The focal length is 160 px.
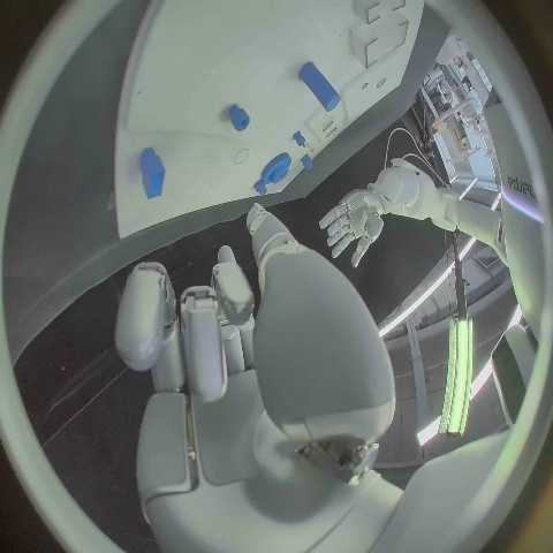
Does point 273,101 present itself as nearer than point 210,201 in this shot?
Yes

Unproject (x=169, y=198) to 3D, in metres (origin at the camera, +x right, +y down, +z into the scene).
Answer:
(-0.117, -0.072, 0.149)

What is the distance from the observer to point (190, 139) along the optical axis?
10.5 cm

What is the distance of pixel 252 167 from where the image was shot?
22.1cm

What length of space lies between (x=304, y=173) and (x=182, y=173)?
15.21 inches

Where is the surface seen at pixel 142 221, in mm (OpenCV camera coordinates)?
(-148, -51, 139)

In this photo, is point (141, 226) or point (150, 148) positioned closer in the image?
point (150, 148)

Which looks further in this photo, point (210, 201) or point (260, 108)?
point (210, 201)

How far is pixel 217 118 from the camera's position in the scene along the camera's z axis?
3.98 inches

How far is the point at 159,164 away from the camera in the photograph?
0.09m

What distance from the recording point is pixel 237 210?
34.4 cm

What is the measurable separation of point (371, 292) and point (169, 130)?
1.31 m

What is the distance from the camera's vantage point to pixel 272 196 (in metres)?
0.43

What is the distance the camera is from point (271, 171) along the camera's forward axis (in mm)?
243

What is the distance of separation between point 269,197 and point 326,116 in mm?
254

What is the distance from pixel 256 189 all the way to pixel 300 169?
0.553ft

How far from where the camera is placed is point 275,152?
0.732 feet

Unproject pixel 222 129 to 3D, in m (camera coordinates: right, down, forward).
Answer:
(-0.045, -0.111, 0.118)

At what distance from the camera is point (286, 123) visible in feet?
0.55

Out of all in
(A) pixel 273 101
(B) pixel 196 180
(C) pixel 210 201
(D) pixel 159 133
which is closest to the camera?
(D) pixel 159 133

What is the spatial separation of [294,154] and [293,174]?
10.1 cm

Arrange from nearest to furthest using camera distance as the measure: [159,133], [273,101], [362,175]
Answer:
[159,133] → [273,101] → [362,175]

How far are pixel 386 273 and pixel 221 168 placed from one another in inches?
50.13
